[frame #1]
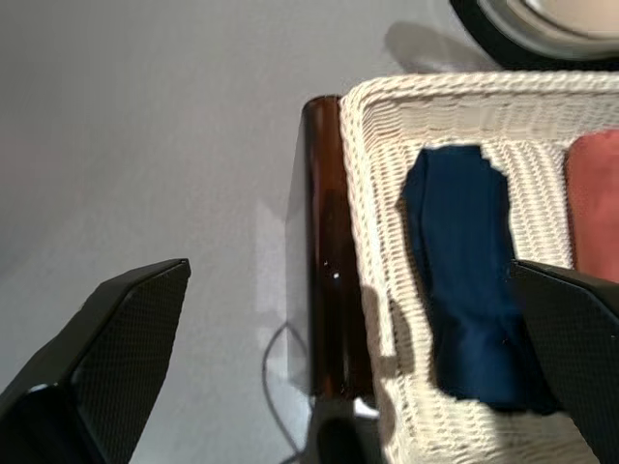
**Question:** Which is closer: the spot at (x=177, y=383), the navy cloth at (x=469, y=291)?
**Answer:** navy cloth at (x=469, y=291)

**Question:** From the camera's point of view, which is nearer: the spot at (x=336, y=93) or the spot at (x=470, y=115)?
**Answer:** spot at (x=470, y=115)

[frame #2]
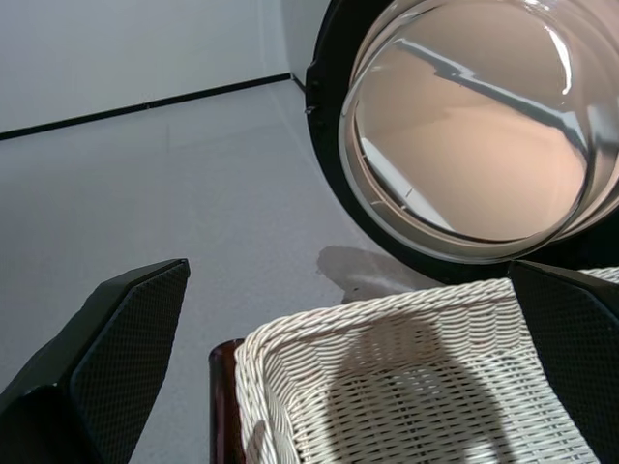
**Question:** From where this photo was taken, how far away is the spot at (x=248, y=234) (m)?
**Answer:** 0.99

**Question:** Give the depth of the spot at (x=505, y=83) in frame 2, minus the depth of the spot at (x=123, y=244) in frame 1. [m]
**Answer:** -0.40

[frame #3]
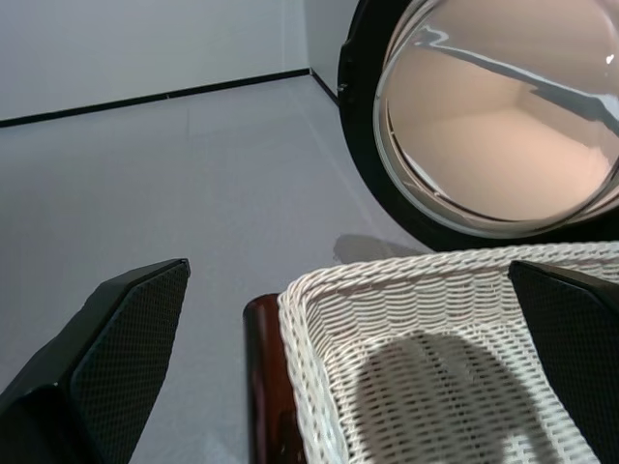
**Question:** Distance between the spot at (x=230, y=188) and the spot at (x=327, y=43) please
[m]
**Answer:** 0.75

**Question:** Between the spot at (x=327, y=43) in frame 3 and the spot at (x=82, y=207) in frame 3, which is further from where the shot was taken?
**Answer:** spot at (x=327, y=43) in frame 3

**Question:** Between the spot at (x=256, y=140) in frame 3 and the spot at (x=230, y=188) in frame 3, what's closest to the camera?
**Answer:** spot at (x=230, y=188) in frame 3

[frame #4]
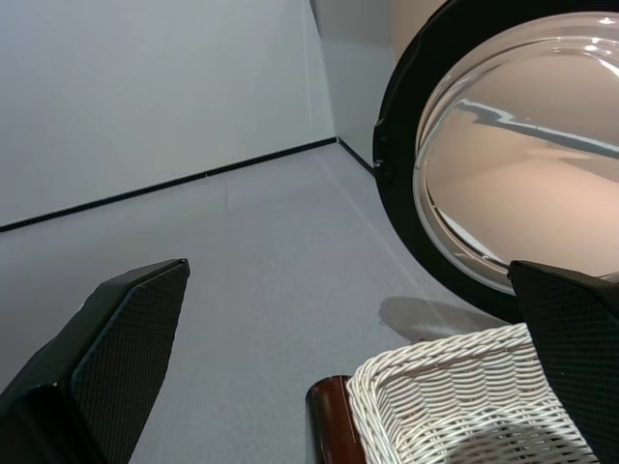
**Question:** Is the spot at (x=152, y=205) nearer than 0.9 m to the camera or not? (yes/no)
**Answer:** No

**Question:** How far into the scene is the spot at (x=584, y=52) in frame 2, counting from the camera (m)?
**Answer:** 0.29

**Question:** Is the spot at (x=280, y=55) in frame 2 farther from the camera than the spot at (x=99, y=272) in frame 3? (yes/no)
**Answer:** Yes

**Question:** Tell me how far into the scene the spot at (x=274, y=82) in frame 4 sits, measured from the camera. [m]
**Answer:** 1.67

